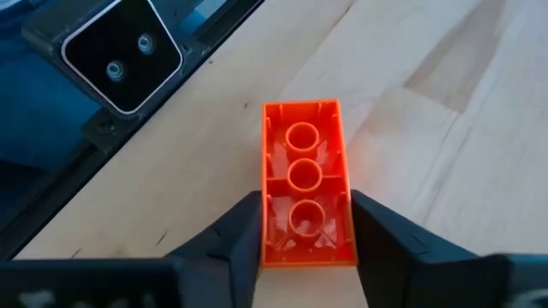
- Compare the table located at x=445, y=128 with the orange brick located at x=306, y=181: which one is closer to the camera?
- The orange brick, it seems.
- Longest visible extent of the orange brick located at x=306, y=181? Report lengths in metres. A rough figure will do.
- I'd say 0.06 metres.
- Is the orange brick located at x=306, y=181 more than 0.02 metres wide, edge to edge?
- Yes.
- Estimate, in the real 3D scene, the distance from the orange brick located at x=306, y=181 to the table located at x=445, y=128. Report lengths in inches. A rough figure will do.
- Estimated: 3 inches.
